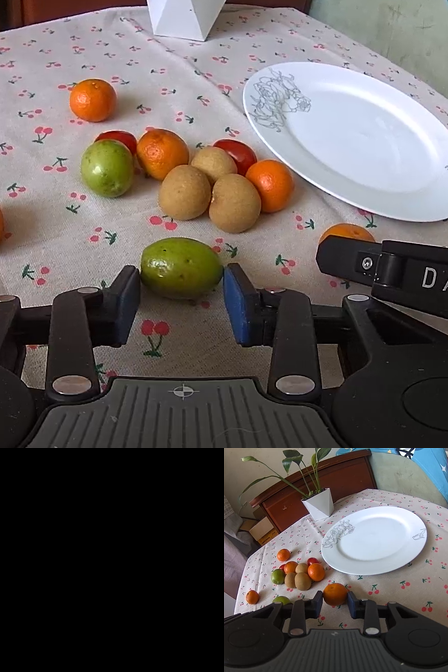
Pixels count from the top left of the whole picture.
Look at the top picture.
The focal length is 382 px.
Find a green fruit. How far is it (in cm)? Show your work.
Pixel: (181, 267)
Edges: (181, 237), (181, 299)
Size in pixels = 299 - 237 = 62 px
True size ~ 2.7 cm
Distance from the camera = focal length * true size / size in pixels = 382 * 2.7 / 62 = 16.6 cm
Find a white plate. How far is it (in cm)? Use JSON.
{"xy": [363, 141], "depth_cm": 28.1}
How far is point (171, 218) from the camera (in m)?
0.201
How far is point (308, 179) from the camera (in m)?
0.221
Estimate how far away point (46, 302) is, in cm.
15.7
